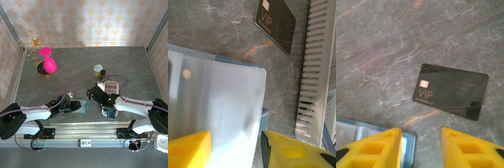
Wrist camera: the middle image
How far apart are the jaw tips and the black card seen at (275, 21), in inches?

Estimated at 5.5 inches.

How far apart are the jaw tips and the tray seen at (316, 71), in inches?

Estimated at 7.2 inches.

